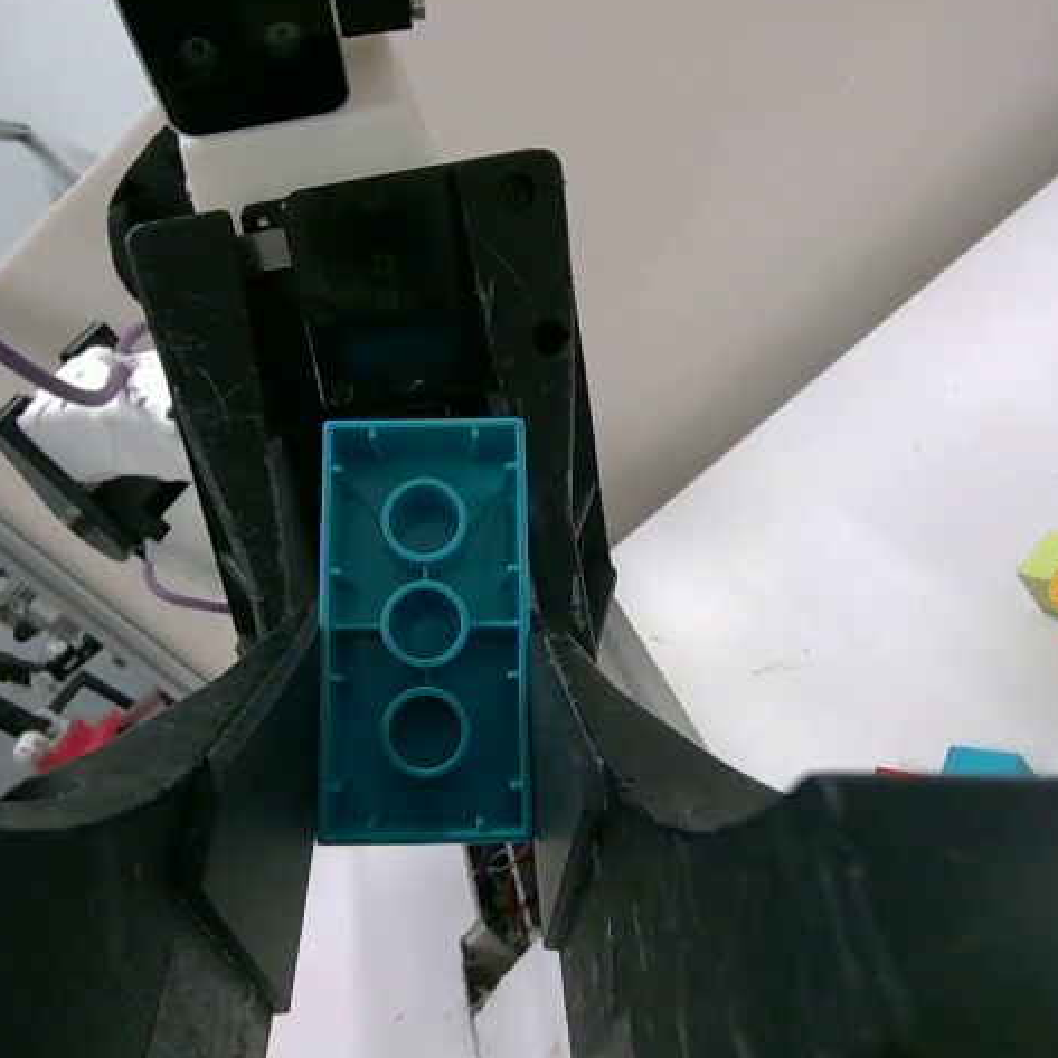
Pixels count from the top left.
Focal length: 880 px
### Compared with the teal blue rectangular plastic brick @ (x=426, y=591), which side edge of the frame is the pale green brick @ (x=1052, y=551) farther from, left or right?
left

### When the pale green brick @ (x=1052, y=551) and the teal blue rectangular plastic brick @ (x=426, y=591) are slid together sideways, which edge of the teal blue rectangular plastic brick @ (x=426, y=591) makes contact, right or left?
right

